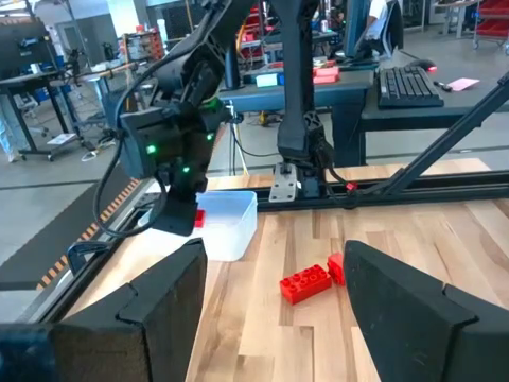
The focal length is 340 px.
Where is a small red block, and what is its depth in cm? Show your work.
Position in the image: (306, 282)
Edges: (282, 294), (326, 273)
Apparent size = sqrt((326 - 282)**2 + (294 - 273)**2) = 49 px
Physical size ~ 6.5 cm
Depth = focal length * physical size / apparent size = 340 * 6.5 / 49 = 45.1 cm
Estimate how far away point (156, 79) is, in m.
0.421
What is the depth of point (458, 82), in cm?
104.1
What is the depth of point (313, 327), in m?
0.415
